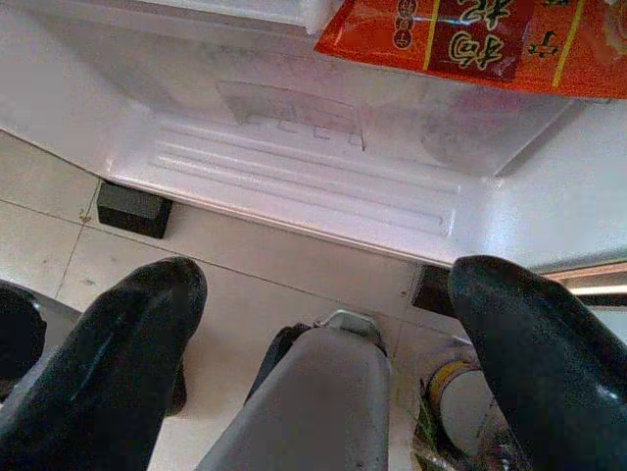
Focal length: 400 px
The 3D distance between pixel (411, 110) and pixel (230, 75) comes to 7.0 in.
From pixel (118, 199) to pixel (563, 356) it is 26.3 in.
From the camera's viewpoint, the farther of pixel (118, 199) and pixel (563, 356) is pixel (118, 199).
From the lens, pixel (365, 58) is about 9.9 in away.
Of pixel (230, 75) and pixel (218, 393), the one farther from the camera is pixel (218, 393).
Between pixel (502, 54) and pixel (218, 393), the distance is 23.0 in.
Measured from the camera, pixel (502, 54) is 8.9 in away.
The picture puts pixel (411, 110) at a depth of 14.5 in.
